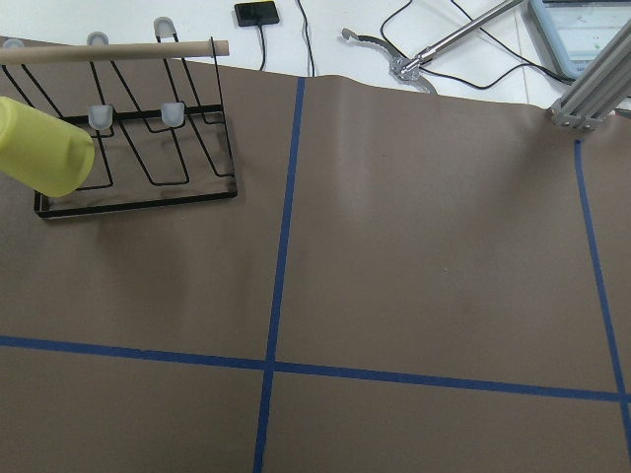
[request] How far does the camera sit from pixel <489, 446>? Measure in cm. Tell me briefly.
[reply] Pixel <489, 446> appears at a camera distance of 48.1 centimetres.
[request] depth check: pixel <570, 250> vs pixel <150, 364>, which is farther
Answer in a sentence.
[reply] In terms of distance to the camera, between pixel <570, 250> and pixel <150, 364> the larger belongs to pixel <570, 250>.
[request] Find the depth of pixel <471, 296>. Measure in cm. Tell me briefly.
[reply] The depth of pixel <471, 296> is 54.5 centimetres.
[request] Which one's further back, pixel <507, 50> or pixel <454, 118>? Answer in a sentence.
[reply] Out of pixel <507, 50> and pixel <454, 118>, the one further from the camera is pixel <507, 50>.
[request] Check whether the distance from the camera to pixel <302, 44> exceeds 200 centimetres. Answer yes or no.
[reply] no
[request] Work out how far pixel <570, 250> is from pixel <302, 44>. Measure in cm. Tell me briefly.
[reply] Pixel <570, 250> and pixel <302, 44> sit about 55.0 centimetres from each other.
